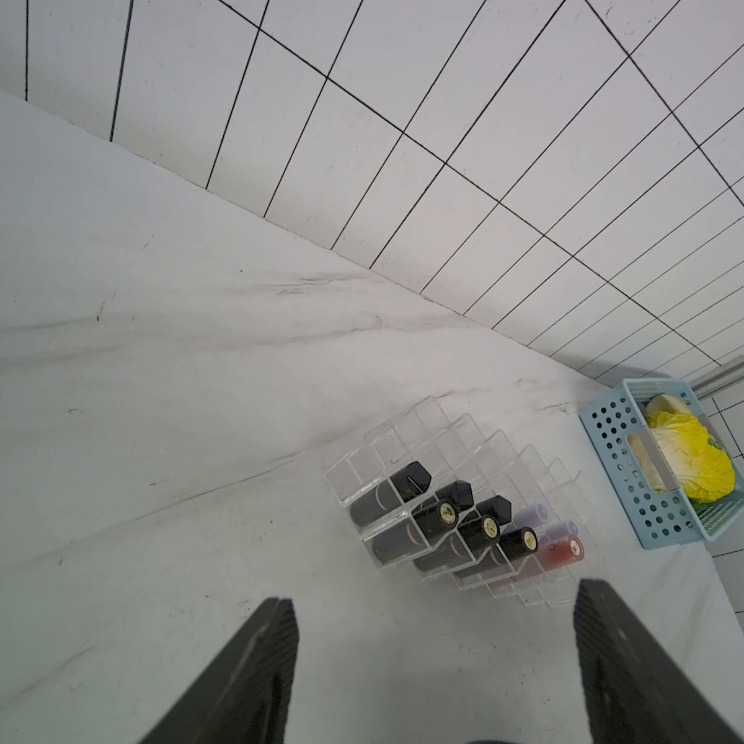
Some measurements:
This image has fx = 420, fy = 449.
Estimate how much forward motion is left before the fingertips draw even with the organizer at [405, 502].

156 millimetres

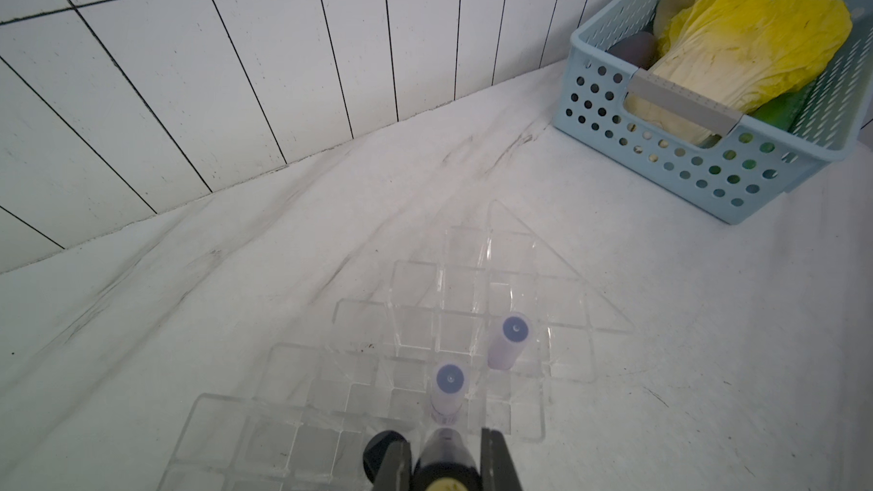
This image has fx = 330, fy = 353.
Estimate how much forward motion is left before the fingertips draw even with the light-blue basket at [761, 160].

178 millimetres

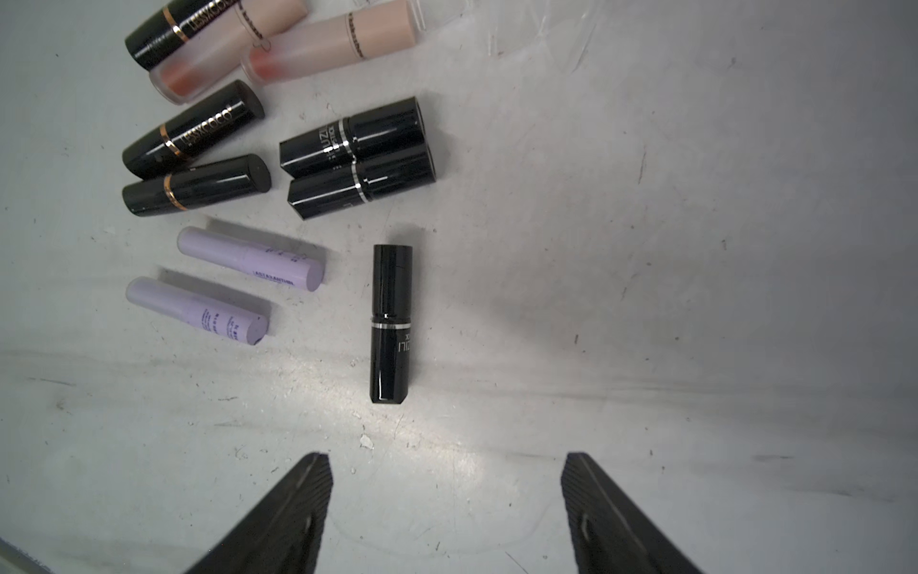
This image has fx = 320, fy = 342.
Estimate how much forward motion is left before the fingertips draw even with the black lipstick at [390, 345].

69 millimetres

